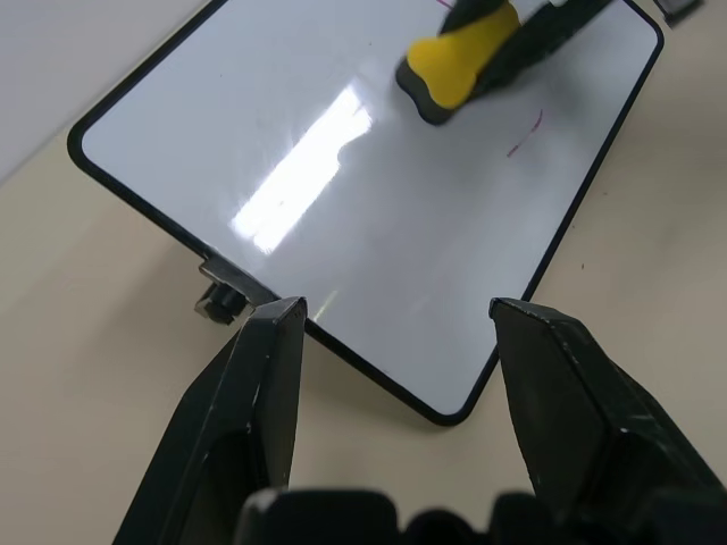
Q: Estimate how far from the lens the point at (x=499, y=159) is.
A: 21.2 cm.
Q: Estimate how far from the lens the small black knob located at (x=223, y=300) is.
A: 16.0 cm.
Q: Estimate how far from the lens the point at (x=280, y=486) is.
A: 7.1 cm.
Q: Estimate how far from the lens the point at (x=329, y=174) is.
A: 18.5 cm.
Q: Estimate how far from the lens the point at (x=369, y=298) is.
A: 18.2 cm.
Q: Estimate how far from the lens the point at (x=307, y=38) is.
A: 19.4 cm.
Q: what is distance of the point at (x=401, y=369) to the camera
A: 18.1 cm.
Q: Camera distance of the point at (x=260, y=81)?
A: 18.2 cm.
